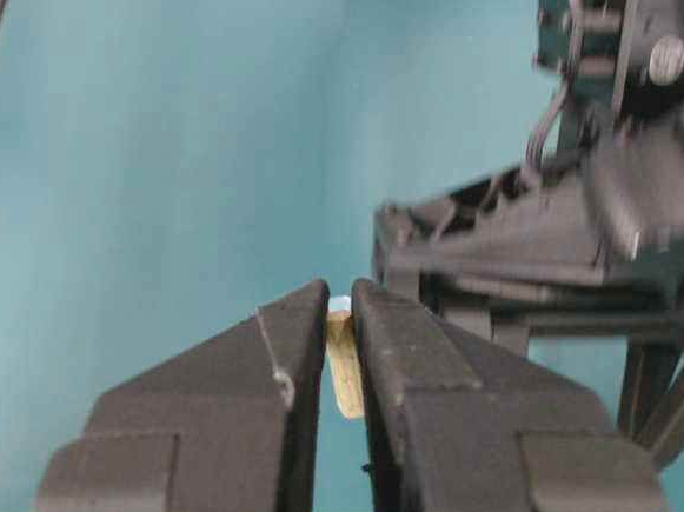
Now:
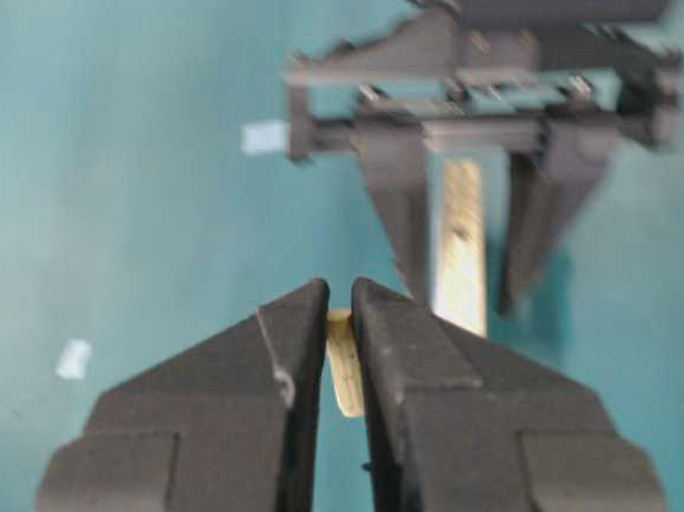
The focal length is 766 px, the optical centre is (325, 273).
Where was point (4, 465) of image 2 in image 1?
out of view
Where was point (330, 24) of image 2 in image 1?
[415, 178]
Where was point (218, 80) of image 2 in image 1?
[293, 239]
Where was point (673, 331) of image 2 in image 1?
out of view
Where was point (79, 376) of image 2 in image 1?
out of view
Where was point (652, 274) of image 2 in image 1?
out of view
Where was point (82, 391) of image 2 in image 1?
out of view
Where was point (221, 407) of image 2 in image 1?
on the gripper
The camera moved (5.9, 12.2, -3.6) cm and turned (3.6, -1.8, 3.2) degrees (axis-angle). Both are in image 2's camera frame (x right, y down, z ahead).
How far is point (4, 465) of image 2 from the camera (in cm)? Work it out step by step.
In image 1: out of view, so can't triangulate
Depth ≈ 34.8 cm
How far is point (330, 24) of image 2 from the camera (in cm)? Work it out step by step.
In image 1: (415, 178)
Lens distortion: small
Corrected for the turn = (415, 178) rotated by (-3.6, 1.8, -3.2) degrees = (435, 221)
Parallax in y = 221 − 24 = 197 px
Pixels from centre = 221 − 273 = -52 px
Depth = (focal length × move down − pixels from centre × move ahead) / parallax = (766 × 12.2 − (-52) × (-3.6)) / 197 = (9345.2 − 187.2) / 197 = 9158 / 197 = 46.5 cm
